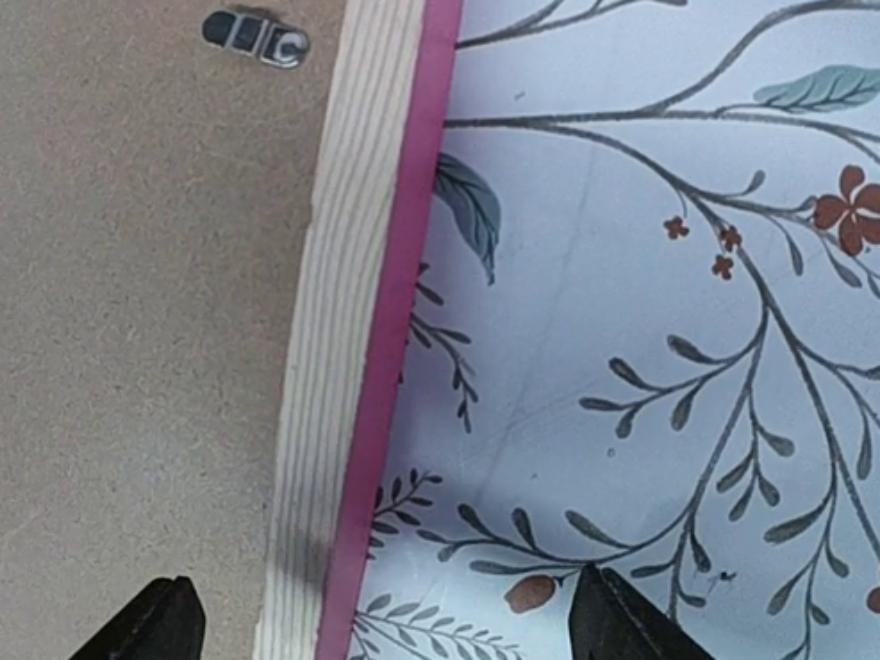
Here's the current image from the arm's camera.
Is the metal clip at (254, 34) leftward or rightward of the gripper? Left
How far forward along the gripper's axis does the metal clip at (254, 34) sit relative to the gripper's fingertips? 0.068 meters
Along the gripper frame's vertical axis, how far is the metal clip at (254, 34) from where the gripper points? 0.087 meters up
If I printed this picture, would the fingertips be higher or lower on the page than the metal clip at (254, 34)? Lower
